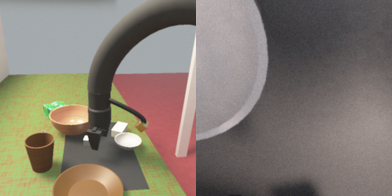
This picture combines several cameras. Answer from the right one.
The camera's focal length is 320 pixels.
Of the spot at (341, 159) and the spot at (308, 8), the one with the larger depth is the spot at (341, 159).
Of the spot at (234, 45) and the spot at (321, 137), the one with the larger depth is the spot at (321, 137).
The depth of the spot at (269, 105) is 152 mm.
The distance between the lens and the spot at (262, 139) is 165 mm.
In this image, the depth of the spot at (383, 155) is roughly 160 mm.
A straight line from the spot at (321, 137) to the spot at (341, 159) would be 19 mm long.
